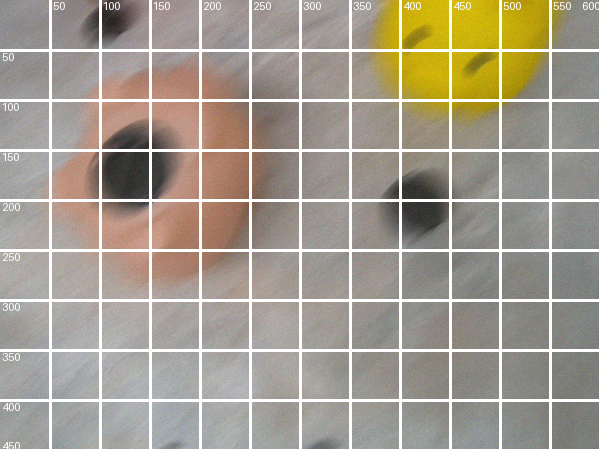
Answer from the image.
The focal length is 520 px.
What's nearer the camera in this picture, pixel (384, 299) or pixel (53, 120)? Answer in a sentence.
Of pixel (384, 299) and pixel (53, 120), nearest the camera position is pixel (384, 299).
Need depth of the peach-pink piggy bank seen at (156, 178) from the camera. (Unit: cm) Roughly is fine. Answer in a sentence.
From the viewpoint of this photo, the peach-pink piggy bank seen at (156, 178) is 26 cm away.
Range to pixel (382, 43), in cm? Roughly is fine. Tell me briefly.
The camera's distance to pixel (382, 43) comes out to 33 cm.
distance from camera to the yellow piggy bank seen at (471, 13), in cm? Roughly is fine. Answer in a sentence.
From where the picture was taken, the yellow piggy bank seen at (471, 13) is about 29 cm away.
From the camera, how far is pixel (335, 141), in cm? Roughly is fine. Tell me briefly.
Pixel (335, 141) lies at roughly 37 cm from the camera.
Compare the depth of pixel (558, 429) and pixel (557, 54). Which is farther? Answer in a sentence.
Comparing how far pixel (558, 429) and pixel (557, 54) are from the camera, the farther is pixel (557, 54).
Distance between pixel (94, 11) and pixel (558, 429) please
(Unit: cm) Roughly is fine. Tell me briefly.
The estimated distance from pixel (558, 429) to pixel (94, 11) is 43 cm.
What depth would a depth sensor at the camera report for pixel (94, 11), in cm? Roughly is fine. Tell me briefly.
Measured from the camera, pixel (94, 11) is 42 cm away.
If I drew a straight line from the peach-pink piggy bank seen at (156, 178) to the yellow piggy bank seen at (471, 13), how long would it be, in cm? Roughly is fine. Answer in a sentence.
The yellow piggy bank seen at (471, 13) lies at a distance from the peach-pink piggy bank seen at (156, 178) of about 19 cm.
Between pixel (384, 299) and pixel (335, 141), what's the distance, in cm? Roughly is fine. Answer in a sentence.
Pixel (335, 141) lies at a distance from pixel (384, 299) of about 11 cm.
